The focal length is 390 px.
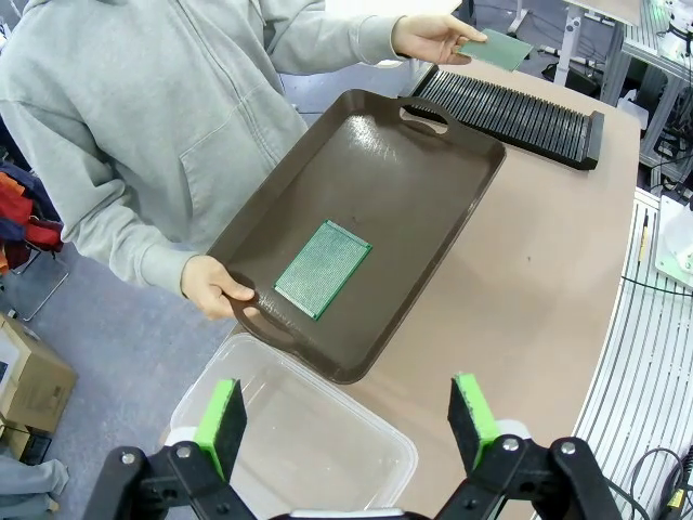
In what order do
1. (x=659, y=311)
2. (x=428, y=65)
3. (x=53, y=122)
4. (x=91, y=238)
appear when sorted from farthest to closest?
(x=428, y=65), (x=659, y=311), (x=91, y=238), (x=53, y=122)

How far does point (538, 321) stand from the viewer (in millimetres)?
597

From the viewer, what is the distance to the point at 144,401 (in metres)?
1.49

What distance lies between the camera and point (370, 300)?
0.53 meters

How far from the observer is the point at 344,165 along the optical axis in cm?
62.8

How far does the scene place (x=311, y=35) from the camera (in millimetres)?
597

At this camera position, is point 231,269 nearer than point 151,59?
No

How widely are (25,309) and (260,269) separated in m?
2.33

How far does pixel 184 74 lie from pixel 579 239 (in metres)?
0.73

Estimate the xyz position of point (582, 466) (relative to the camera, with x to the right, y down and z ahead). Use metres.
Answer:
(0.063, 0.053, 0.081)

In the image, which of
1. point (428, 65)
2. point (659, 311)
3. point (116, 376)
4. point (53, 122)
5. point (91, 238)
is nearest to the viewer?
point (53, 122)

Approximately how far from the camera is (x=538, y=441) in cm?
50.7

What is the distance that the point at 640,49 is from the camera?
0.91 m

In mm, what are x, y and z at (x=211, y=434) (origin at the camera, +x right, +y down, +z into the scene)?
(-38, 48, 101)

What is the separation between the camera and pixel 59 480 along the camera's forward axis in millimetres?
1282

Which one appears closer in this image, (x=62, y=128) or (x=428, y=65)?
(x=62, y=128)

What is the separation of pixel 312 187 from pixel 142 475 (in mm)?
575

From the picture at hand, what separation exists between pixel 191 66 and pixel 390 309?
1.495 ft

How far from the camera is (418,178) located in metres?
0.58

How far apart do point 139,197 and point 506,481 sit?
65.7 centimetres

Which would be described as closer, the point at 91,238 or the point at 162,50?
the point at 162,50

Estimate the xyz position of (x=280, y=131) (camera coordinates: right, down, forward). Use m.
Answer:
(-0.119, -0.246, 0.684)

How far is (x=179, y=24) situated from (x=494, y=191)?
0.63 meters
